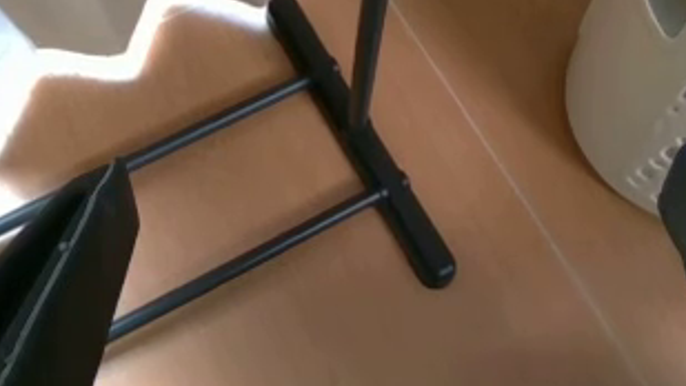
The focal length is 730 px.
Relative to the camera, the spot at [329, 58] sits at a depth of 0.885m.
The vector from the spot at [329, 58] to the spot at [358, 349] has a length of 0.349m.
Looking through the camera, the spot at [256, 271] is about 0.823m away.
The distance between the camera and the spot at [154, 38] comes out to 0.925m.
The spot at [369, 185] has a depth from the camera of 0.848m.
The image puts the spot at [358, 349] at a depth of 0.797m.
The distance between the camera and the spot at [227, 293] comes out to 0.813m.
